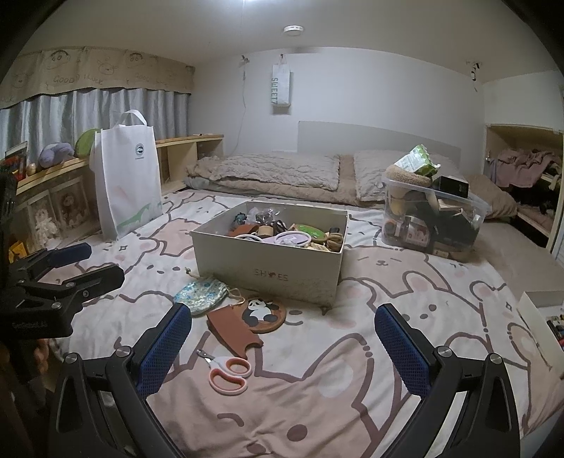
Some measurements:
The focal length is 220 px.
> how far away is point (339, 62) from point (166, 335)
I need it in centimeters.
156.8
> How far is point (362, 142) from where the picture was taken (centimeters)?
122.1
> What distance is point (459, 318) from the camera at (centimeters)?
31.5
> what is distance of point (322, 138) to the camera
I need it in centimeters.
128.2
